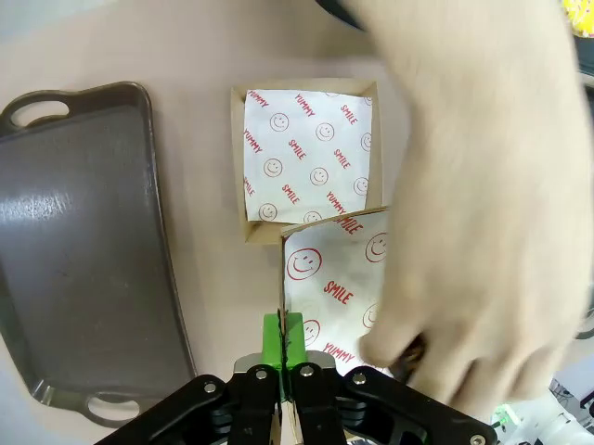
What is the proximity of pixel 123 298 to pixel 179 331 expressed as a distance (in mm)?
72

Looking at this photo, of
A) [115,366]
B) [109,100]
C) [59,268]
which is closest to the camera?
[109,100]

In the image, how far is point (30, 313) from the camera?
0.33 metres

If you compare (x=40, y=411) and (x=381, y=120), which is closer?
(x=381, y=120)

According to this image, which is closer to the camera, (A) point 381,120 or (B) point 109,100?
(B) point 109,100

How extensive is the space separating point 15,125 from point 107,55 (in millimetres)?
135

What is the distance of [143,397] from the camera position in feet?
1.22

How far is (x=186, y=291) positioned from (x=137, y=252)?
6.6cm

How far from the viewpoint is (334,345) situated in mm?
176

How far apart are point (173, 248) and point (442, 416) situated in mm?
305

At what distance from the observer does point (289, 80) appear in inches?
11.82

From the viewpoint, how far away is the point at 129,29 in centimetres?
27.4

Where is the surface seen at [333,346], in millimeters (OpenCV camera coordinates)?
(23, 64, 176)

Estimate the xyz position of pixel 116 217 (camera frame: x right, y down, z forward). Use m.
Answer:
(-0.178, -0.012, 0.313)

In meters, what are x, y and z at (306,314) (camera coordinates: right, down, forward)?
(0.008, 0.043, 0.166)

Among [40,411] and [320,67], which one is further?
[40,411]

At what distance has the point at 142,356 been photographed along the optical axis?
1.165ft

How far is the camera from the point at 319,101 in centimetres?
30.8

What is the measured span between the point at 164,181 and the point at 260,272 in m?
0.14

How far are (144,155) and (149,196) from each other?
0.134 feet

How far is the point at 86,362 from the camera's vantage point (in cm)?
35.2

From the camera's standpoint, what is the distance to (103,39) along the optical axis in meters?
0.27

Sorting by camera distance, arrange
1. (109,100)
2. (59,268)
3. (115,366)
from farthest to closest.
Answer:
(115,366) > (59,268) > (109,100)
